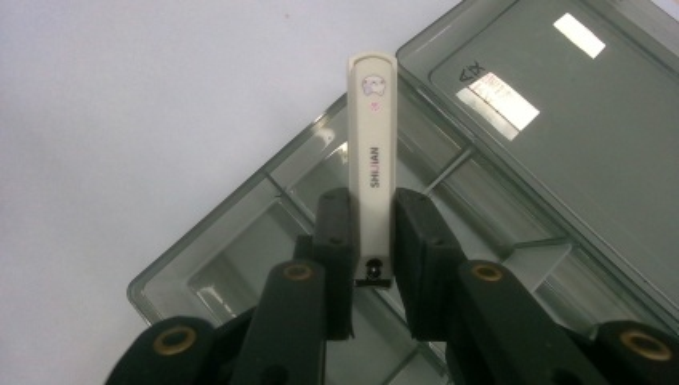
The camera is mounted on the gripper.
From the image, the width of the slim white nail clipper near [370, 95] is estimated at 1 centimeter.
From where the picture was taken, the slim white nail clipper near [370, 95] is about 8 centimeters away.
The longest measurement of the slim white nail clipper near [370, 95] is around 6 centimeters.
